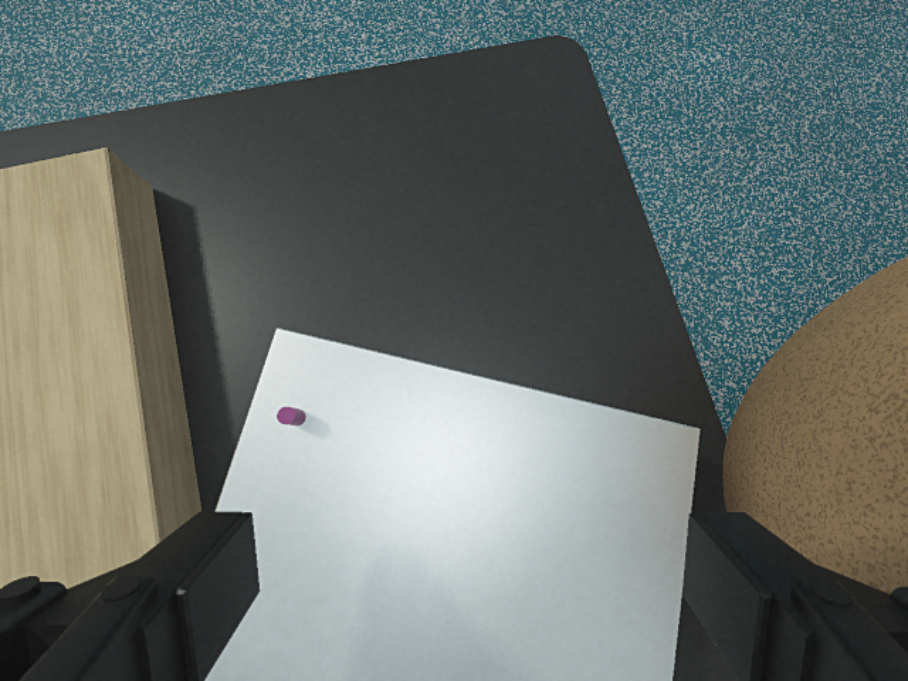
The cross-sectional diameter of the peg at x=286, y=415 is 0.5 centimetres.
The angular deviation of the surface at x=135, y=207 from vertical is 0 deg.
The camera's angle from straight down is 13 deg.
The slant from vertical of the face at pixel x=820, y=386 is 7 deg.
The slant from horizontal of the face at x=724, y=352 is 0 deg.
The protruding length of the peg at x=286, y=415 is 1.1 centimetres.
